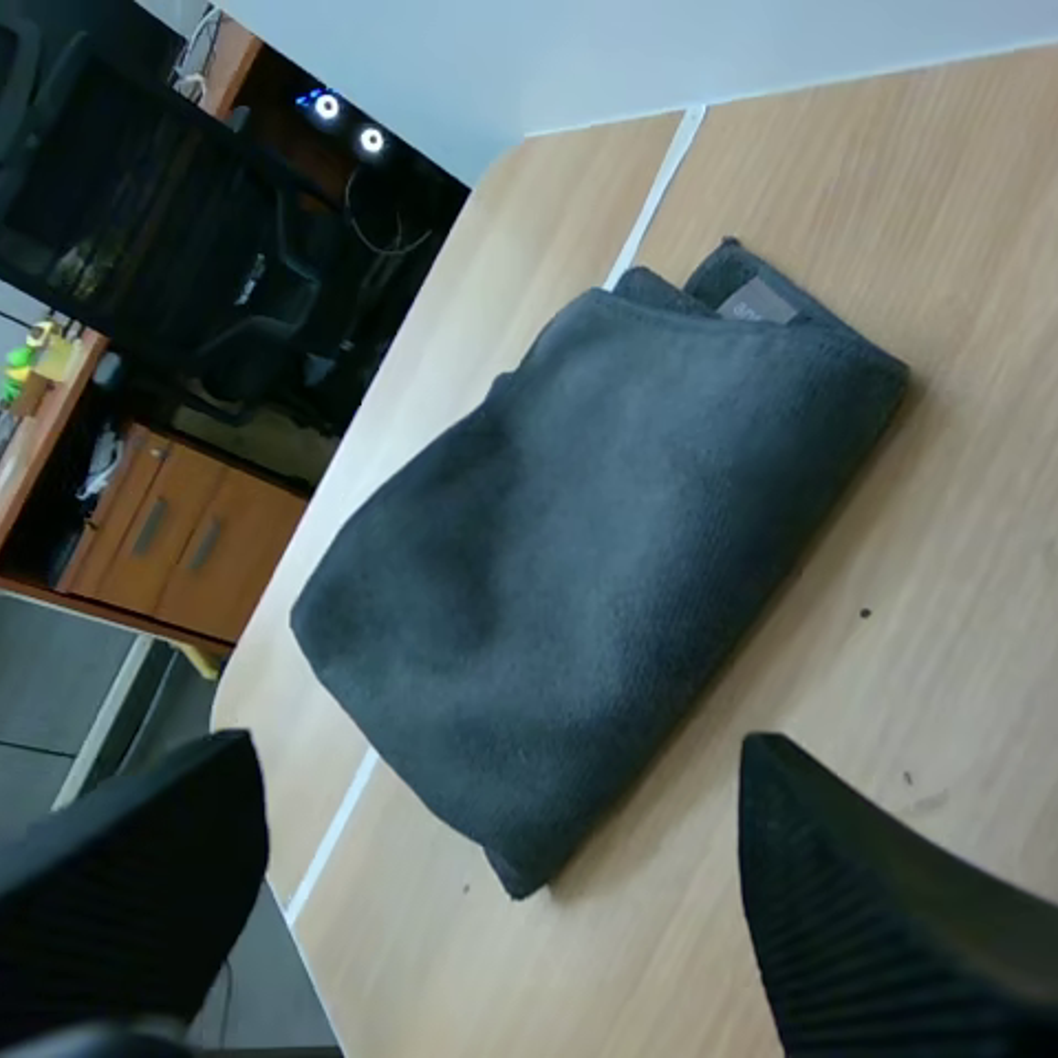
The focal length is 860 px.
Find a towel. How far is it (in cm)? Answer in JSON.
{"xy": [571, 554], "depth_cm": 31.3}
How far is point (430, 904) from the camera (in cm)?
34.0
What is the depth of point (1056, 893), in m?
0.190
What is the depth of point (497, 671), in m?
0.305
